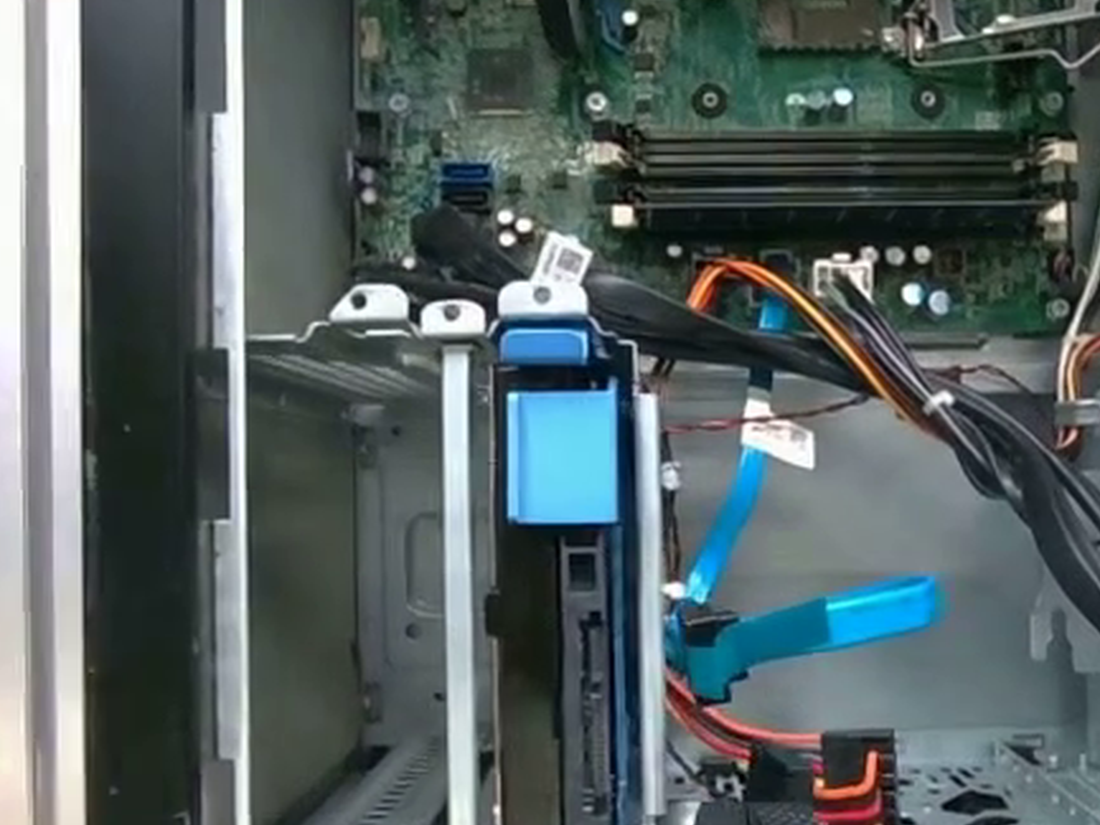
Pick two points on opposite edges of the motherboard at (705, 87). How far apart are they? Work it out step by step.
Actual span: about 24.2 cm
Edges: (359, 87), (1068, 87)
Span in pixels = 1068 - 359 = 709 px
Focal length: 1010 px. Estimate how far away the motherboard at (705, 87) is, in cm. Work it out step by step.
Depth = focal length * actual span / span in pixels = 1010 * 24.2 / 709 = 34.5 cm
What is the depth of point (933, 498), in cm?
36.1
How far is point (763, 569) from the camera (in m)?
0.357
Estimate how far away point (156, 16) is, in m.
0.181
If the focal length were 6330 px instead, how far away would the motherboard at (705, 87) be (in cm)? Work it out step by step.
Depth = focal length * actual span / span in pixels = 6330 * 24.2 / 709 = 216.1 cm
